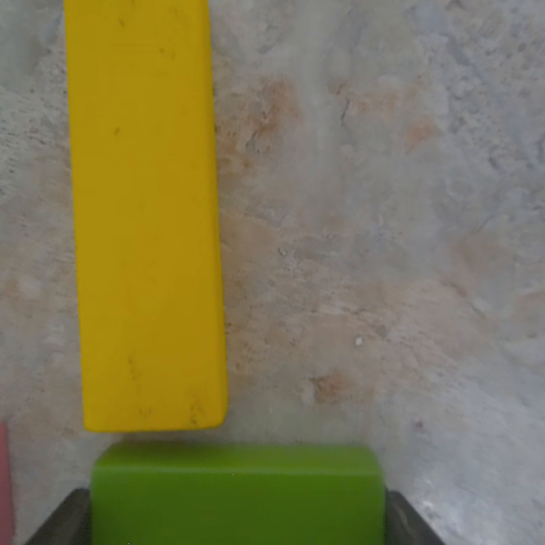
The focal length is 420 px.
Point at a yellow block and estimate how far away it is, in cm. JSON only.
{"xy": [138, 35], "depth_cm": 8.2}
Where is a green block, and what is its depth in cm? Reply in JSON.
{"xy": [229, 533], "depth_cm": 8.2}
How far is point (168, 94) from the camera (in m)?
0.082
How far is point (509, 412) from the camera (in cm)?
8.9
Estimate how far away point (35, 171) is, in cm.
9.5
